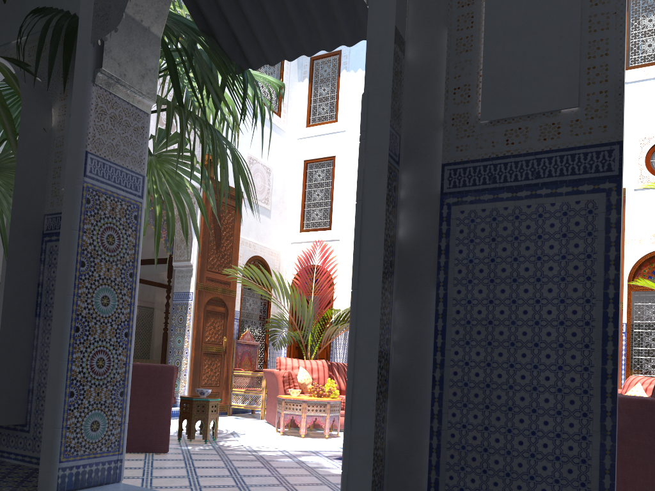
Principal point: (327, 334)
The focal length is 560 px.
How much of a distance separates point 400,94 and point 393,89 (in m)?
0.06

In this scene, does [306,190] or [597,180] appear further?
[306,190]

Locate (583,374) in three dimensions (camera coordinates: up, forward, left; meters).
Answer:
(-0.10, 1.42, -0.65)

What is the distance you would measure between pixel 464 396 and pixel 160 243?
8.38 m

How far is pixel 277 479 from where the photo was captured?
2.87 m

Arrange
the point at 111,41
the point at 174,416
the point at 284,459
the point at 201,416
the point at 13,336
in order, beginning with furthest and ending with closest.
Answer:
the point at 174,416
the point at 201,416
the point at 284,459
the point at 13,336
the point at 111,41

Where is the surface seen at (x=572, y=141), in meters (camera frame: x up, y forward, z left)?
(0.51, 1.48, -0.65)

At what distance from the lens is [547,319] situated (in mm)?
1471

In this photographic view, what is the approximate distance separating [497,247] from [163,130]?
2620 millimetres

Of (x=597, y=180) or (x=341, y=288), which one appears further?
(x=341, y=288)

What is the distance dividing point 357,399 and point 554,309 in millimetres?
571

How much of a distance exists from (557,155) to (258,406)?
495 centimetres

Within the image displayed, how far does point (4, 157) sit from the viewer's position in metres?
3.53

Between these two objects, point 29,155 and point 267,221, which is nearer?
point 29,155

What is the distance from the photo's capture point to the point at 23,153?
2.42 m

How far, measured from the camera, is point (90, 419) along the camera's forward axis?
2.02m

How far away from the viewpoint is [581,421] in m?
1.41

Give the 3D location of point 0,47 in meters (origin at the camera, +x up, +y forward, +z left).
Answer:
(1.42, 2.78, 1.62)

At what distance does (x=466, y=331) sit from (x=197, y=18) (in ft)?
7.40

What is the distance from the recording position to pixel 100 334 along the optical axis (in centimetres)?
205

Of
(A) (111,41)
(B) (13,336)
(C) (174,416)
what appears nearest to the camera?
(A) (111,41)

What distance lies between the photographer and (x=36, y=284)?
8.15 feet

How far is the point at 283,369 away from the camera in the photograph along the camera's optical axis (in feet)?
18.5
